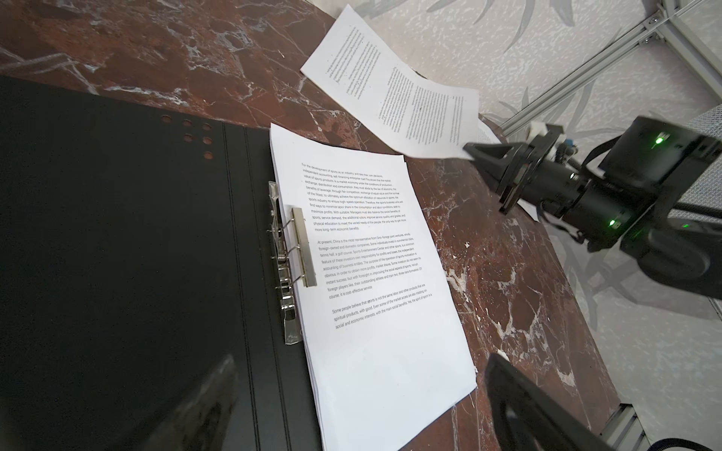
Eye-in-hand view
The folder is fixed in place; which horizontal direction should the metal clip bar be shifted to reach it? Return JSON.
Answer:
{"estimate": "left"}
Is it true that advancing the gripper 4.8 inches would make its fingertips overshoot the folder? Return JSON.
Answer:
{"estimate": true}
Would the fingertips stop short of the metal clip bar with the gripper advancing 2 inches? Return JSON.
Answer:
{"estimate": true}
